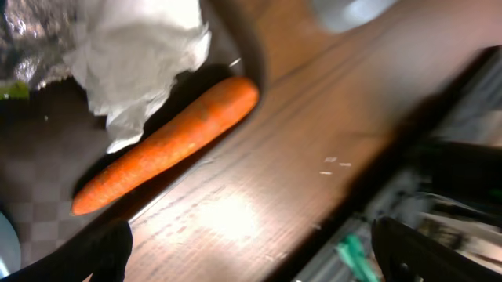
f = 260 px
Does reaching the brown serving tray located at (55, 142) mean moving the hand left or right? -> left
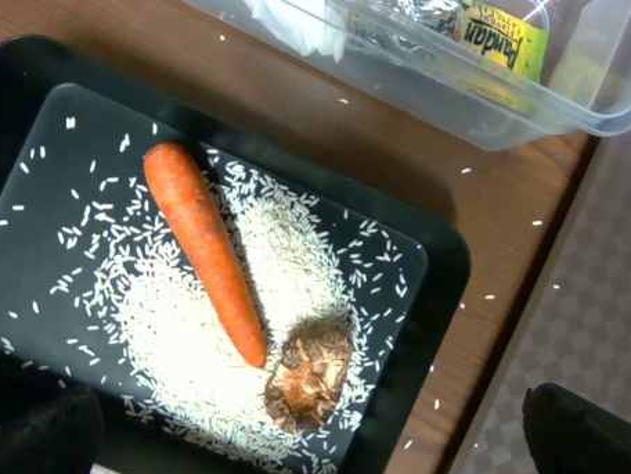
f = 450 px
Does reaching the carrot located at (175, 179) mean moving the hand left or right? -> left
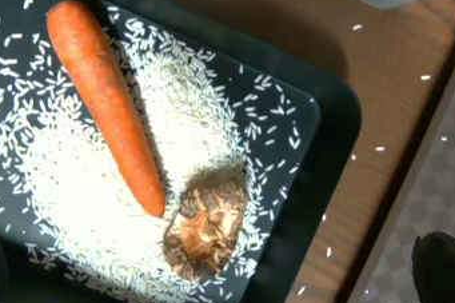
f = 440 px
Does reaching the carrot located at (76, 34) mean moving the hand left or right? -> left
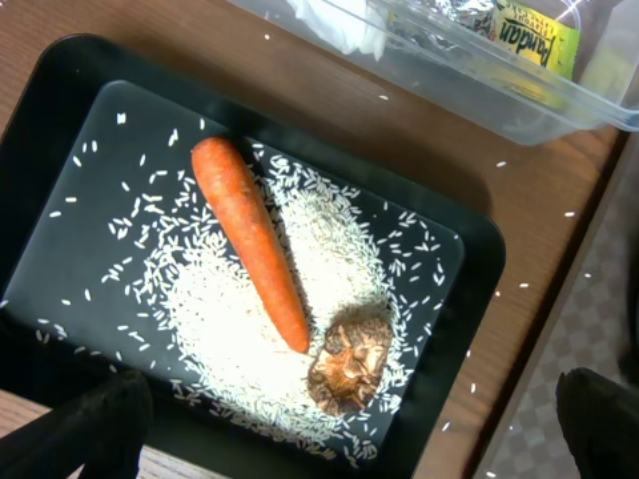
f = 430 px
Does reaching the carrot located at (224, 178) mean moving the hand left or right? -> left
